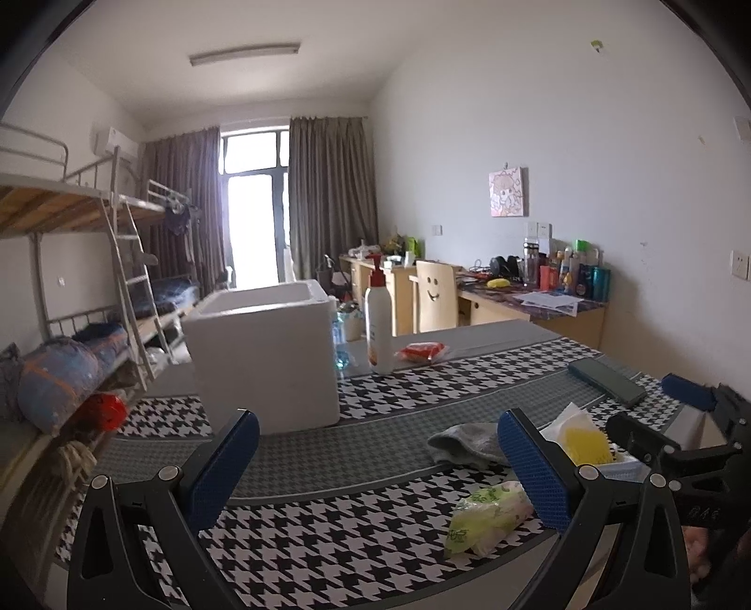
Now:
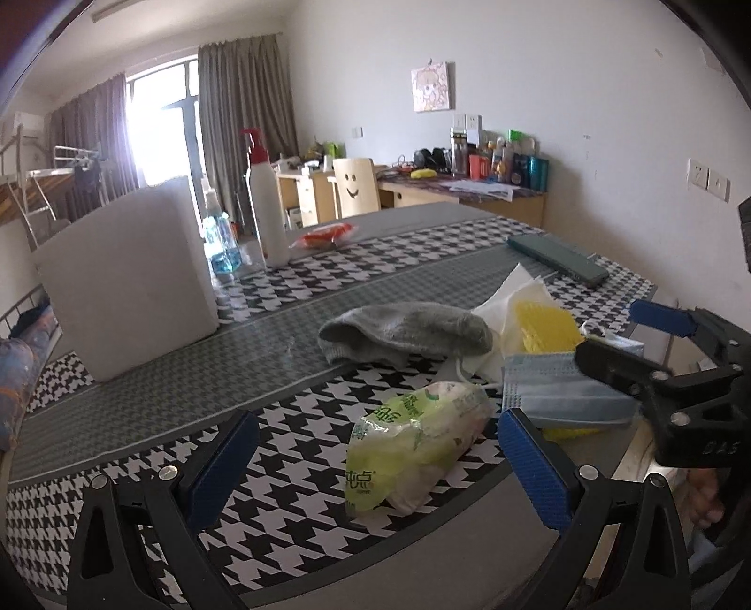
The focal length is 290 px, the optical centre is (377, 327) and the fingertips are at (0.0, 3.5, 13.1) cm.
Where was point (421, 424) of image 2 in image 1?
[499, 504]
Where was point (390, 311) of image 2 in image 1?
[479, 430]
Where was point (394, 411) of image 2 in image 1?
[483, 496]
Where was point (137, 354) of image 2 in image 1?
[266, 427]
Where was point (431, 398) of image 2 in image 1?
[504, 490]
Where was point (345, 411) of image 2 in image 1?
[445, 495]
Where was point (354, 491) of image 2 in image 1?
[453, 541]
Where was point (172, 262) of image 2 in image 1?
[315, 362]
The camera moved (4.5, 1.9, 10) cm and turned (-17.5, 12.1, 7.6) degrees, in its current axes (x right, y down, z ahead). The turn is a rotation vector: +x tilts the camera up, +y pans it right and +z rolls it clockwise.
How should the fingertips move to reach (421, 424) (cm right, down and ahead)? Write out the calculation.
In image 1: (499, 504)
Lens distortion: too large to triangulate
Depth by eye ~ 13.3 cm
Right of the camera ~ 2.1 cm
Down from the camera ~ 4.7 cm
Offset = (right, down, depth) - fingertips = (2.1, 4.7, 13.3) - (0.0, 3.5, 13.1) = (2.1, 1.2, 0.2) cm
Between the fingers? maybe
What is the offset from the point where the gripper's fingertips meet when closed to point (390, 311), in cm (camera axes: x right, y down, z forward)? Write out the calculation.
In image 1: (479, 430)
Lens distortion: too large to triangulate
Depth by eye ~ 22.9 cm
Right of the camera = (x - centre x) * depth / focal length = (390 - 377) * 22.9 / 290 = 1.0 cm
Down from the camera = (y - centre y) * depth / focal length = (311 - 327) * 22.9 / 290 = -1.3 cm
Offset = (right, down, depth) - fingertips = (1.0, -1.3, 22.9) - (0.0, 3.5, 13.1) = (1.0, -4.8, 9.8) cm
Between the fingers? no
